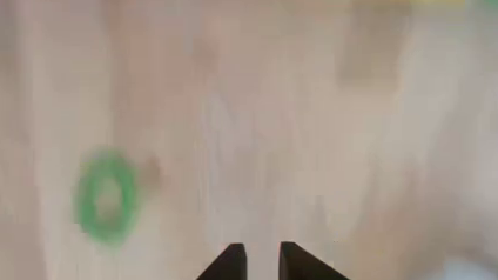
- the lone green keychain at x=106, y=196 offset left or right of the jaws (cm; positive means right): -8.7
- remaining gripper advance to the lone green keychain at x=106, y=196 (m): 0.133
